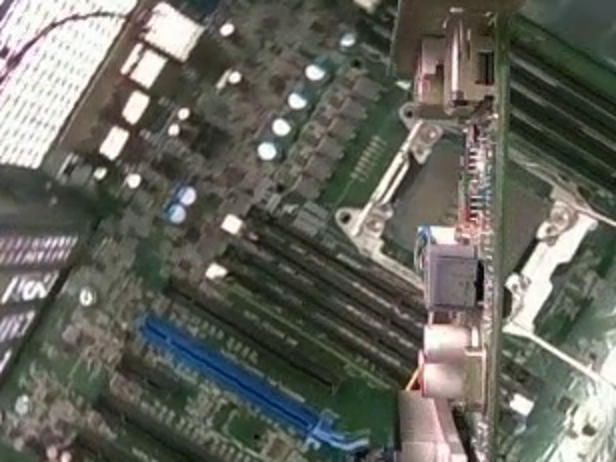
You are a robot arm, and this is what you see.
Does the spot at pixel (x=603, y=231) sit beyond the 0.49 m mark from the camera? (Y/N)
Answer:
N.
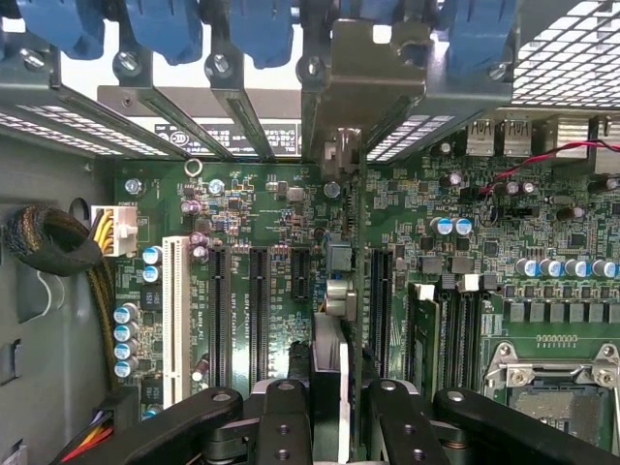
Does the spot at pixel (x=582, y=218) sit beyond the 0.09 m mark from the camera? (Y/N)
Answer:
Y.
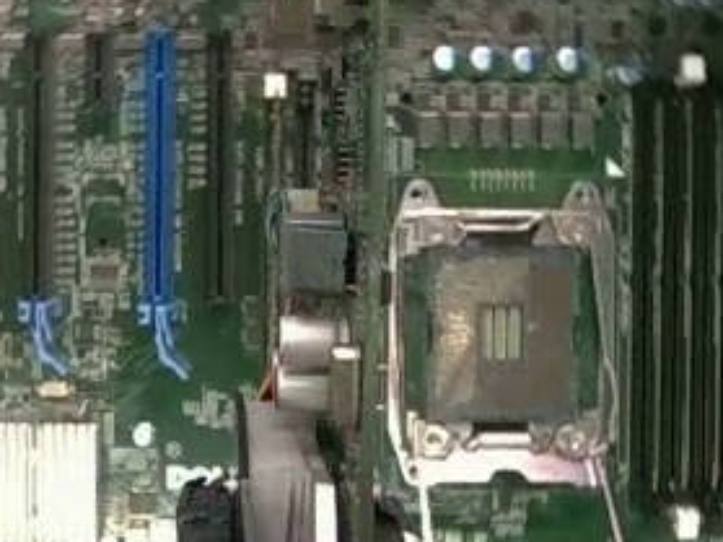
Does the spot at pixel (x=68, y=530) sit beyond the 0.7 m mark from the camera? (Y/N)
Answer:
N.
